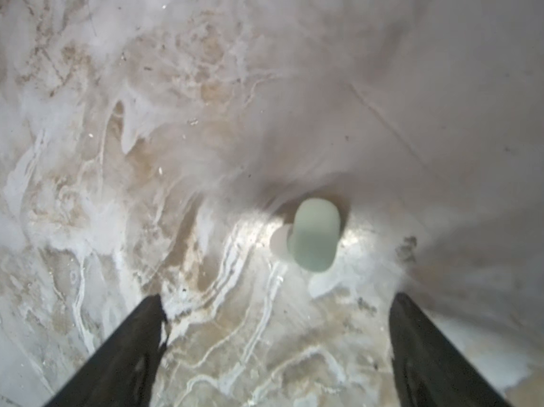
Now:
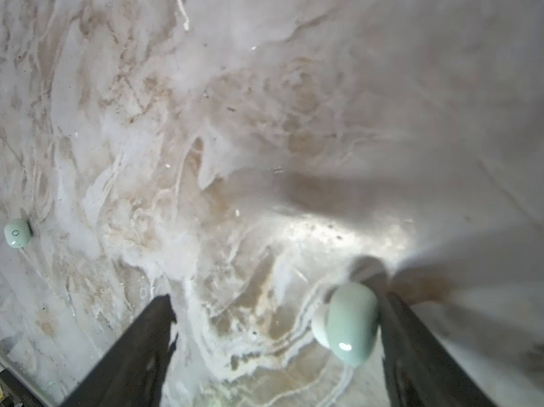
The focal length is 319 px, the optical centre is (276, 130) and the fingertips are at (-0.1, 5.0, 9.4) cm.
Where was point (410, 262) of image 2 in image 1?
[308, 187]
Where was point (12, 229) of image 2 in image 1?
out of view
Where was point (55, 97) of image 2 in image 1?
out of view
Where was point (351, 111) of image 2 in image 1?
[251, 55]
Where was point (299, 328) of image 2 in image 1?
[223, 274]
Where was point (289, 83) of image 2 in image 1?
[197, 36]
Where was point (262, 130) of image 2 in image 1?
[177, 85]
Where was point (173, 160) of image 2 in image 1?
[96, 129]
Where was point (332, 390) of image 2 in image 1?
[257, 327]
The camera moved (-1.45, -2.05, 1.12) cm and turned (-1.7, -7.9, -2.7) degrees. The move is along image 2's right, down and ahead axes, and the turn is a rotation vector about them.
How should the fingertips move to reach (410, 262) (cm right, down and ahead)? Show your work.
In image 1: (308, 187)
Lens distortion: small
With the camera's turn undone = (308, 187) rotated by (1.7, 7.9, 2.7) degrees = (350, 181)
Parallax in y = 181 - 262 = -81 px
Pixels from centre = 181 - 130 = 51 px
Depth = (focal length * move down - pixels from centre * move ahead) / parallax = (319 * (-2.05) - 51 * 1.12) / (-81) = (-653.95 - 57.12) / (-81) = -711.07 / (-81) = 8.8 cm
Right of the camera: about 3.7 cm
Down from the camera: about 3.4 cm
From the fingertips = (right, down, depth) - fingertips = (3.7, 3.4, 8.8) - (-0.1, 5.0, 9.4) = (3.8, -1.6, -0.6) cm
Between the fingers? maybe
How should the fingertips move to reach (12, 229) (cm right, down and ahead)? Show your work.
In image 1: out of view, so can't triangulate
Depth: about 24.5 cm
Right of the camera: about -20.3 cm
Down from the camera: about 7.2 cm
From the fingertips = (right, down, depth) - fingertips = (-20.3, 7.2, 24.5) - (-0.1, 5.0, 9.4) = (-20.2, 2.2, 15.1) cm
Between the fingers? no
